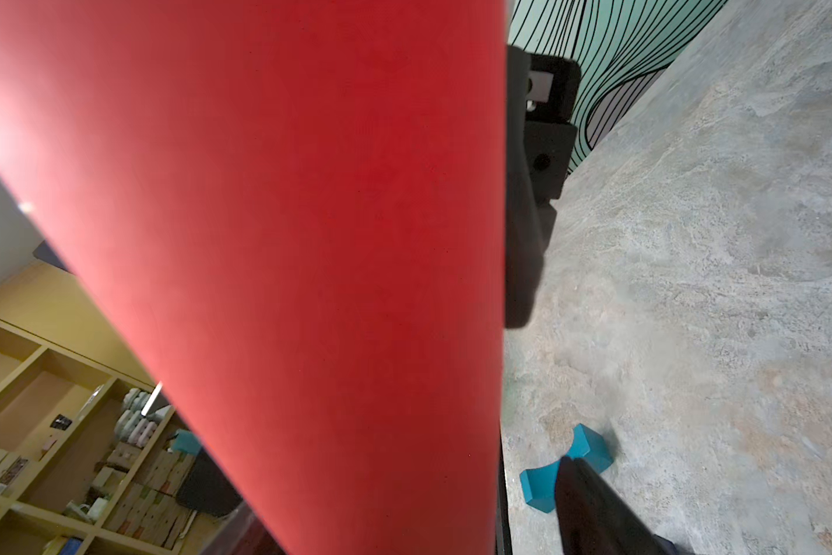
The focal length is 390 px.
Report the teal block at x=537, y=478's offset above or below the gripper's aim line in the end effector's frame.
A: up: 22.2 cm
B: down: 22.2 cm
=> B
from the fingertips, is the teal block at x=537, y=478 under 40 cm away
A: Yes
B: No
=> A
